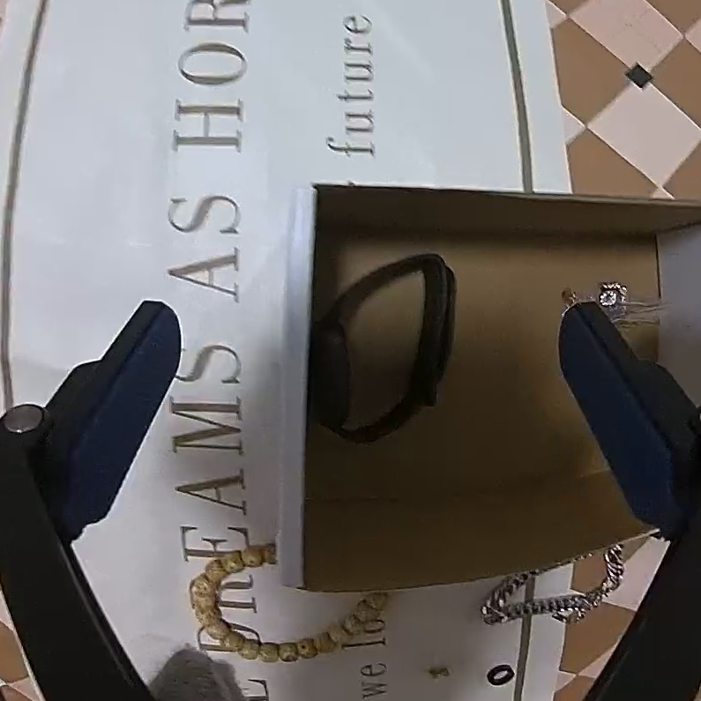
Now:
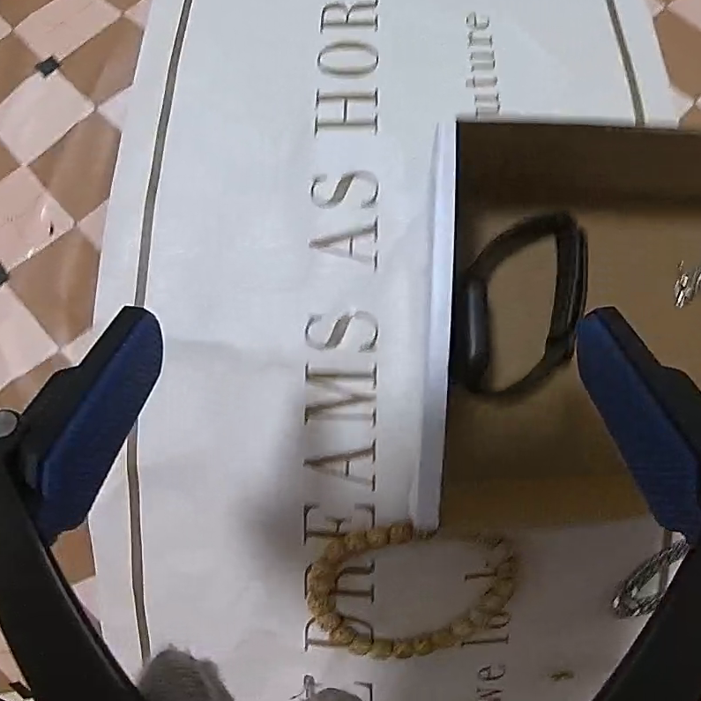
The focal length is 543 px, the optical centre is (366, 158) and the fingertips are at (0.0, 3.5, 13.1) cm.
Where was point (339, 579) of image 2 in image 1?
[222, 593]
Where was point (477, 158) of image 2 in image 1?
[339, 206]
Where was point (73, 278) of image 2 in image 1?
out of view
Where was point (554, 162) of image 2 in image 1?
[424, 209]
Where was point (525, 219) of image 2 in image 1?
[392, 260]
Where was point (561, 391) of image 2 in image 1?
[419, 432]
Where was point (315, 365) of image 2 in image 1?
[179, 396]
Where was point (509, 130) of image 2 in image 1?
[374, 191]
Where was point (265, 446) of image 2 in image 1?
[138, 472]
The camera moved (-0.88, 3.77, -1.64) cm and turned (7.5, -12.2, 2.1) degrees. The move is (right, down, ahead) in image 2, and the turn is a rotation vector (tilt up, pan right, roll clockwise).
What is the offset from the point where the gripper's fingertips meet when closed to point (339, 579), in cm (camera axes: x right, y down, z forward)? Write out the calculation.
Match in image 1: (222, 593)
Lens distortion: too large to triangulate
Depth ~ 16.4 cm
Right of the camera ~ -1.1 cm
Down from the camera ~ 16.4 cm
From the fingertips = (right, down, depth) - fingertips = (-1.1, 16.4, 16.4) - (0.0, 3.5, 13.1) = (-1.1, 12.9, 3.3) cm
Between the fingers? no
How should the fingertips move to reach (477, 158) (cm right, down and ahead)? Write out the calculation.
Match in image 1: (339, 206)
Lens distortion: small
With the camera's turn undone = (339, 206) rotated by (-7.5, 12.2, -2.1) degrees = (459, 279)
Shift in y = 279 - 158 = 121 px
Pixels from centre = 279 - 158 = 121 px
Depth = (focal length * move down - pixels from centre * move ahead) / shift = (543 * 3.77 - 121 * (-1.64)) / 121 = (2047.11 - (-198.44)) / 121 = 2245.55 / 121 = 18.6 cm
Right of the camera = (x - centre x) * depth / focal length = (477 - 366) * 18.6 / 543 = 3.8 cm
Down from the camera = (y - centre y) * depth / focal length = (158 - 158) * 18.6 / 543 = 0.0 cm
From the fingertips = (right, down, depth) - fingertips = (3.8, 0.0, 18.6) - (0.0, 3.5, 13.1) = (3.8, -3.5, 5.5) cm
Between the fingers? no
